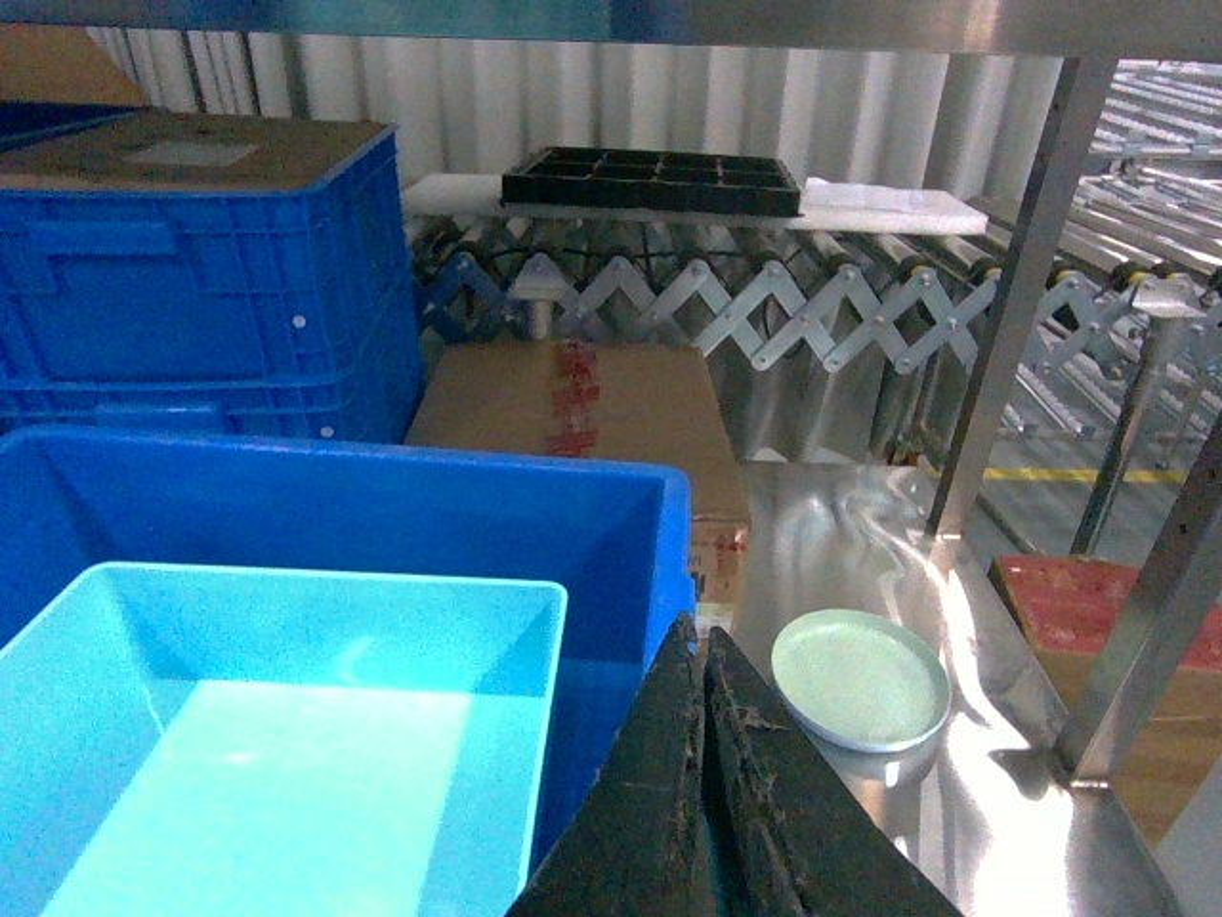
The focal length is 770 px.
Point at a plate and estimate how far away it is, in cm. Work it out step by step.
Pixel: (863, 682)
Opposite edges: (778, 640), (942, 722)
Size in pixels = sqrt((942 - 778)**2 + (722 - 640)**2) = 183 px
True size ~ 18.3 cm
Depth = focal length * true size / size in pixels = 770 * 18.3 / 183 = 77.0 cm
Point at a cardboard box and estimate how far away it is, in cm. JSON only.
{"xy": [634, 402], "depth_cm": 97.4}
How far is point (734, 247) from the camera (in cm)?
116.6
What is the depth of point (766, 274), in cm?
110.5
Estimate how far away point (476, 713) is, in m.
0.526
